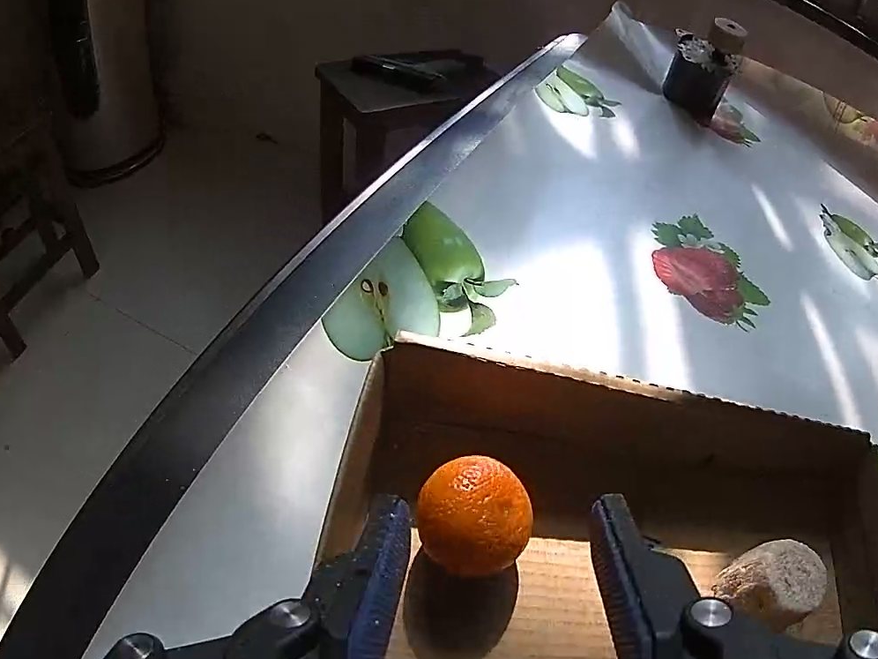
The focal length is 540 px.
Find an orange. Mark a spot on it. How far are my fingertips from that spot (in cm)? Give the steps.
Where the fingertips would meet: at (500, 508), depth ≈ 13.1 cm
Orange: at (471, 506), depth ≈ 13.8 cm
Ahead = object depth - fingertip depth = 13.8 - 13.1 = 0.7 cm
Right of the fingertips ≈ -0.8 cm
Down from the fingertips ≈ 0.2 cm
Distance = √(ahead² + right² + down²) = √(0.7² + (-0.8)² + 0.2²) = 1.1 cm
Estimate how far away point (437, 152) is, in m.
0.295
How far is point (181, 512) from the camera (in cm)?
13.0
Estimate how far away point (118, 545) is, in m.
0.135
